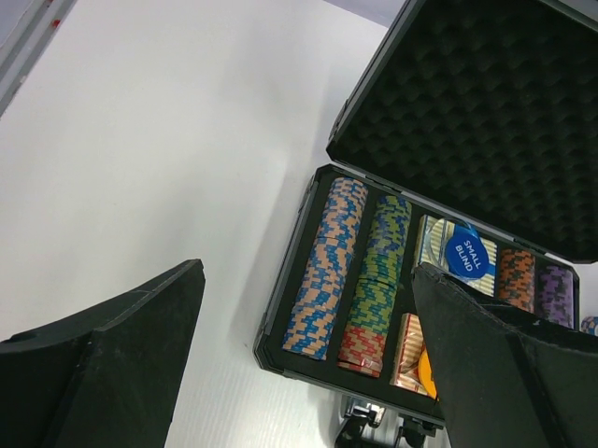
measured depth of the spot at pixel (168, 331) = 11 cm.
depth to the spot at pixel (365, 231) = 37 cm.
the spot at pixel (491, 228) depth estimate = 40 cm.
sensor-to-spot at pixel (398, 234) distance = 35 cm.
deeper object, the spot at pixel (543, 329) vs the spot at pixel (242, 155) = The spot at pixel (242, 155).
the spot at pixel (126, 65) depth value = 41 cm.
